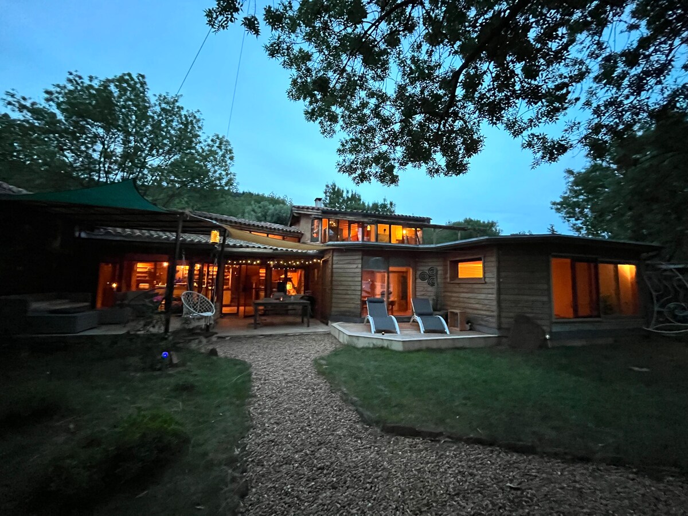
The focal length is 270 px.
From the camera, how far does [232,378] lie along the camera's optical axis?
4.39m

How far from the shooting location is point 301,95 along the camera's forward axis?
448 centimetres

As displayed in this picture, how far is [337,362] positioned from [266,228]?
10.4 meters

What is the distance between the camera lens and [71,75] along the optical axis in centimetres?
1157

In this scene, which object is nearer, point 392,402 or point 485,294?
point 392,402

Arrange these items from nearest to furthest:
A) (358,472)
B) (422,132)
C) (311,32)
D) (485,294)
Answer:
(358,472), (311,32), (422,132), (485,294)

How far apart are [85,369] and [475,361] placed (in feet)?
22.4

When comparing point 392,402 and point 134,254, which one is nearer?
point 392,402

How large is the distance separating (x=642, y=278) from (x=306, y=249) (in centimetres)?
1041

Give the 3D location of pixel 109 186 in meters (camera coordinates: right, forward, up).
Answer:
(-4.16, 4.84, 1.27)

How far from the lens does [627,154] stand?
4.25 metres

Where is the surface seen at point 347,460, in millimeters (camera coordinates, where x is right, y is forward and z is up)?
(33, 2404, -1784)

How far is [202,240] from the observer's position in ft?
29.1

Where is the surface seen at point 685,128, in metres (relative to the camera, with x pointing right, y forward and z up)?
(4.50, 3.59, 1.70)

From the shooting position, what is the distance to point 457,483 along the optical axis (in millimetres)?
2121

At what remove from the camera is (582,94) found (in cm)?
437

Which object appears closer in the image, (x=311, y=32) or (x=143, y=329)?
(x=311, y=32)

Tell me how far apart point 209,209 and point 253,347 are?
13.4m

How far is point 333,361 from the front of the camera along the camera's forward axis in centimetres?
536

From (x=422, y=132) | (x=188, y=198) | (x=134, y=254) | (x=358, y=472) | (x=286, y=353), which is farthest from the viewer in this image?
(x=188, y=198)

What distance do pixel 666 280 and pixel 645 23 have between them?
28.1 feet

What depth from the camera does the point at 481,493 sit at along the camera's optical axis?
2.03 meters

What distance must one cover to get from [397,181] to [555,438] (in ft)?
15.0
